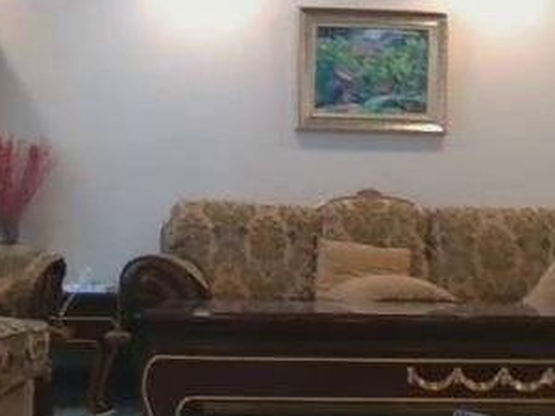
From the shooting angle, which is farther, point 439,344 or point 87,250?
point 87,250

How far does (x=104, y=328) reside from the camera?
294.5 centimetres

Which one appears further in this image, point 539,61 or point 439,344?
point 539,61

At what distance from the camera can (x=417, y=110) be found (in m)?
3.965

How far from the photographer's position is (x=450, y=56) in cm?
401.4

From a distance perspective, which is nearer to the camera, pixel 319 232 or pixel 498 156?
pixel 319 232

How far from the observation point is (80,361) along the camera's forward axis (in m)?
3.669

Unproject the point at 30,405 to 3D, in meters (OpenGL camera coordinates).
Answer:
(-0.763, -0.615, -2.197)

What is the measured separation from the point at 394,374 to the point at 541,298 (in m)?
1.840

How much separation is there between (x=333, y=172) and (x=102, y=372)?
165.7 centimetres

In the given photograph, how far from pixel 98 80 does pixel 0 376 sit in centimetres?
240.5

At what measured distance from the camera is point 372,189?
12.673ft

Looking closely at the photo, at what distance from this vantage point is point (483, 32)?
4038mm

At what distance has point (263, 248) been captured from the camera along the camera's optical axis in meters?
3.521

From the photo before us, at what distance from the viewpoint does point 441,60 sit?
13.096 ft

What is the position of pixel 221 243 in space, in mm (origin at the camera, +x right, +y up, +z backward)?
(-267, -175, -3513)

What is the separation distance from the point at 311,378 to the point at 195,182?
7.544 feet

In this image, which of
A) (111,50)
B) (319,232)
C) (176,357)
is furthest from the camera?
(111,50)

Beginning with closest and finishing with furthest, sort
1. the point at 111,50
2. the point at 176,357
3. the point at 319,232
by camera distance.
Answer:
the point at 176,357 < the point at 319,232 < the point at 111,50

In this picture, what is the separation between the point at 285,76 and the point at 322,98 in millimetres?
229

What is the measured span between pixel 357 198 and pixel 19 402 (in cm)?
210.8

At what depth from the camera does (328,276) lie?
340.7 centimetres

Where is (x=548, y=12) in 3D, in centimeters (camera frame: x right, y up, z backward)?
(146.6, 105.3, -407.2)
